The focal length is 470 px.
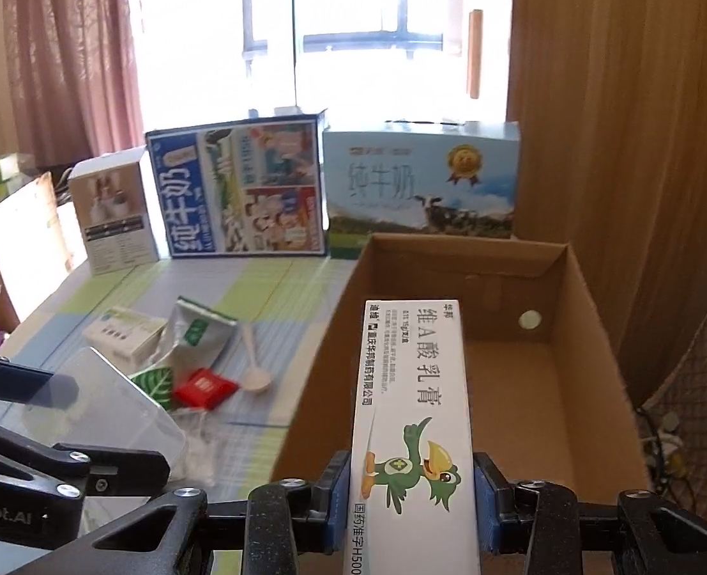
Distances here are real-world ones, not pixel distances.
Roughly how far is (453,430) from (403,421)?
0.050ft

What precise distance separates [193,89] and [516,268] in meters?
1.701

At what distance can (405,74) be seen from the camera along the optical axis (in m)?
2.773

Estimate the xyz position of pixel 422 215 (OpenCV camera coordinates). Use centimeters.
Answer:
(9.6, -10.2, 67.0)

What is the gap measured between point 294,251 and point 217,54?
1479mm

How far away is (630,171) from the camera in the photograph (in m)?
0.707

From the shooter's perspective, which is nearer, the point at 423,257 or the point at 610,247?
the point at 423,257

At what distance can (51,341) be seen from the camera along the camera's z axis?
60.6 cm

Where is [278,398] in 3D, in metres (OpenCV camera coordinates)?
(-0.080, 0.113, 0.489)

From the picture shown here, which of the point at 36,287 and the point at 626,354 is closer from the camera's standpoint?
the point at 626,354

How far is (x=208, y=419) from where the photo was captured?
0.469 m

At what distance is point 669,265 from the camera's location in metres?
0.779

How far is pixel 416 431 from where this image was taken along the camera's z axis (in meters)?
0.133

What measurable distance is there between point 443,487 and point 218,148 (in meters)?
0.657

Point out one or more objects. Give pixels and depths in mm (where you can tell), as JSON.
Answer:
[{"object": "clear plastic container", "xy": [112, 410]}, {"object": "long white carton", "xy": [412, 417], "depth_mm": 137}, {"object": "desk", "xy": [278, 296], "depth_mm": 662}, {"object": "open cardboard box", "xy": [577, 354], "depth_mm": 399}]

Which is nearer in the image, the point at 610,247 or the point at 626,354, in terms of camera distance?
the point at 610,247

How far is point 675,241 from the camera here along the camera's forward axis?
75.3 cm

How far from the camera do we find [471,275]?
499 mm
